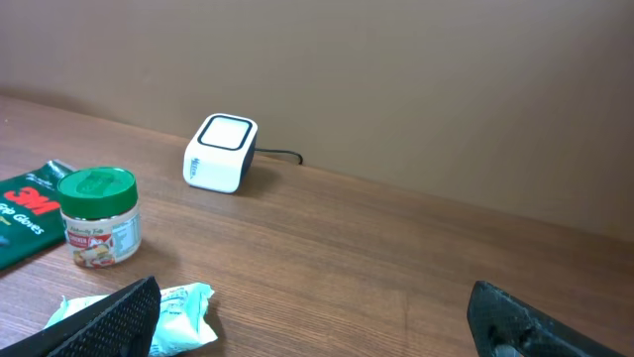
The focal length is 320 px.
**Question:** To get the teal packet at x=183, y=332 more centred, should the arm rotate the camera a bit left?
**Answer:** yes

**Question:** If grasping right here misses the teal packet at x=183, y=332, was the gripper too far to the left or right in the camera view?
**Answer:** right

